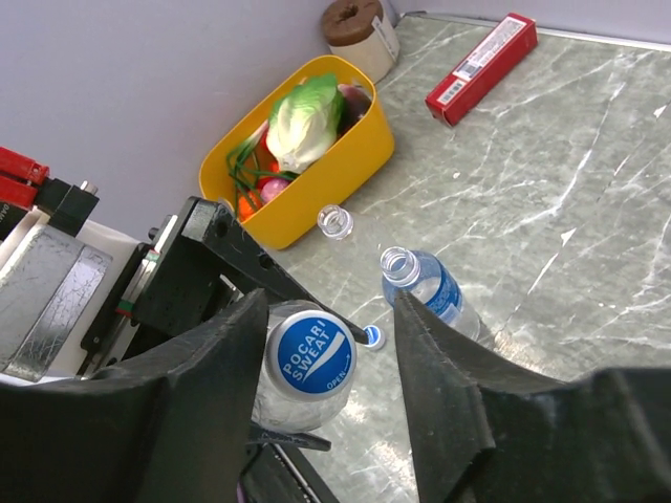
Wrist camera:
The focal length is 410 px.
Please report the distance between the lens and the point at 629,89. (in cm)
Approximately 53.2 cm.
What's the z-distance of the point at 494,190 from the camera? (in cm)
The depth is 56.2 cm.
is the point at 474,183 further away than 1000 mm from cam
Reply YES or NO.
NO
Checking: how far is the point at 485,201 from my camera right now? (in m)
Maybe 0.561 m.
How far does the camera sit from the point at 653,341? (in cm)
40.8 cm from the camera.
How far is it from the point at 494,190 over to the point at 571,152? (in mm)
106 mm or so.
